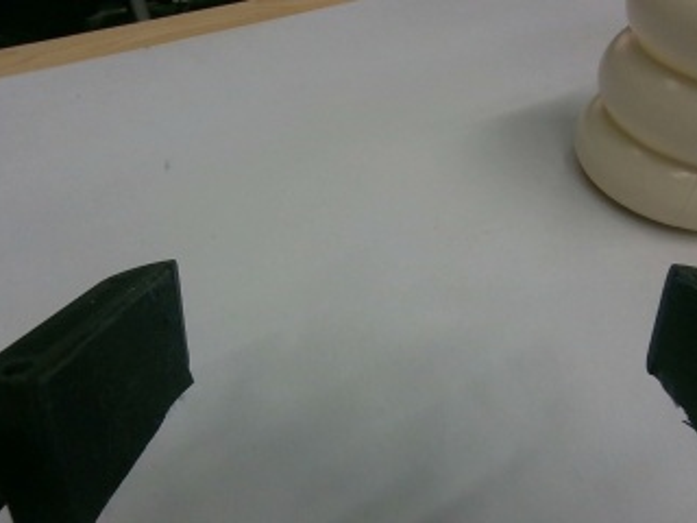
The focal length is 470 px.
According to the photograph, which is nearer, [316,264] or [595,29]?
[316,264]

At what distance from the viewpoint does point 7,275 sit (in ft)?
0.658

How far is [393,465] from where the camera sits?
14.7 cm

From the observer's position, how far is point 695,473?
0.142 meters

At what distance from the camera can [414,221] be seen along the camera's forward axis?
0.715 feet

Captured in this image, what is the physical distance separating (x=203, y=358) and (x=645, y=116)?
200mm

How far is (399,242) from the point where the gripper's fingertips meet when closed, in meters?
0.098

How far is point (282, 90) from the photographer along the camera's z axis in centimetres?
29.5

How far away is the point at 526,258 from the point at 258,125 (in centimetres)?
16.4

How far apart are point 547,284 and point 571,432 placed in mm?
63

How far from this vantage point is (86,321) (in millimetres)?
69

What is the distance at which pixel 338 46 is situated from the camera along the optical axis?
1.102 ft

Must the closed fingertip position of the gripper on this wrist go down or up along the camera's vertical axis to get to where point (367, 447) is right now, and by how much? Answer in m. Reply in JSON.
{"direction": "down", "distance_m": 0.052}

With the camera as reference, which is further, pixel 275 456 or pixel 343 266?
pixel 343 266

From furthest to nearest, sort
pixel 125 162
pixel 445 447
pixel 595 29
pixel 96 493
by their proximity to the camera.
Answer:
pixel 595 29, pixel 125 162, pixel 445 447, pixel 96 493

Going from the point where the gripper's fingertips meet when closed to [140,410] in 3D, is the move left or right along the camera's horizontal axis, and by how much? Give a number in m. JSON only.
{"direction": "left", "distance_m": 0.048}

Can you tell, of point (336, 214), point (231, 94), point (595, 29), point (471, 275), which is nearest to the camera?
point (471, 275)

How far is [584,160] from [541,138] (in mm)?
37

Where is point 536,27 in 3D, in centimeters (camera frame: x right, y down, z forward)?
(14.7, -18.2, 35.9)

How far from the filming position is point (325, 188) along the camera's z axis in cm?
23.4

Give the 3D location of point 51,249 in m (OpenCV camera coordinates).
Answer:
(-0.128, -0.005, 0.210)

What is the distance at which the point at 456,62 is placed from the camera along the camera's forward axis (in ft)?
1.054

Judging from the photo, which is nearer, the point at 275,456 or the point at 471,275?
the point at 275,456

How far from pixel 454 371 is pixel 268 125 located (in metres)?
0.176

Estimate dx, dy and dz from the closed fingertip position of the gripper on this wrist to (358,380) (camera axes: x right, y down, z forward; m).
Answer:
(-0.012, 0.034, 0.053)

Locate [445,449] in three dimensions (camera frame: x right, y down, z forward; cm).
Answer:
(3.1, 6.0, 14.9)

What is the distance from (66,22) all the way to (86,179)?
159.7 centimetres
